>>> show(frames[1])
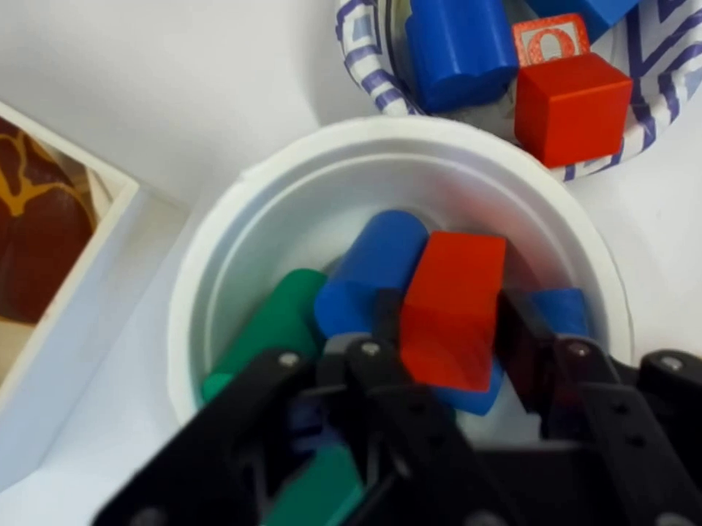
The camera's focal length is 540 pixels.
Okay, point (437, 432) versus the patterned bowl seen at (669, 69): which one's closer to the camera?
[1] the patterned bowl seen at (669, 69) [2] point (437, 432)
2
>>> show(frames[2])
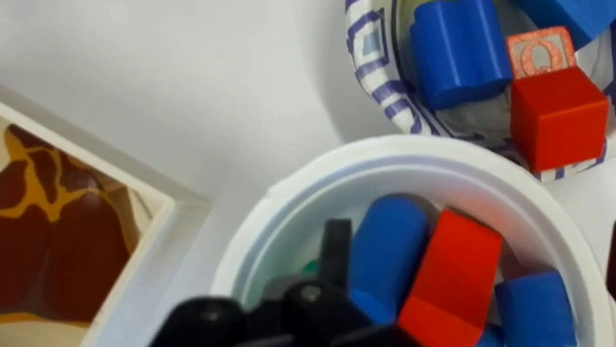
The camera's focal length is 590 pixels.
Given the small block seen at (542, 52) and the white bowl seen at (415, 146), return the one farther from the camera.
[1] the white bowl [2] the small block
2
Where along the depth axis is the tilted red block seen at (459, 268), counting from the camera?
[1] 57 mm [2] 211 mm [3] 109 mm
2
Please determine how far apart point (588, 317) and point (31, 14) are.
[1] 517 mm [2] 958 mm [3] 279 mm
3
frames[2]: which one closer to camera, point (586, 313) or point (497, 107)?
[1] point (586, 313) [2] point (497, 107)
1
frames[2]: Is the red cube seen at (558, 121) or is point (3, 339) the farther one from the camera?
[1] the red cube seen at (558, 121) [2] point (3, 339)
2
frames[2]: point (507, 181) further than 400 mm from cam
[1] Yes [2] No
2
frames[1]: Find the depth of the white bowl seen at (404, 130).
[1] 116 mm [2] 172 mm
2
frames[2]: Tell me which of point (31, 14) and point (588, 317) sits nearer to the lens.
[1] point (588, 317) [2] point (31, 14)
1
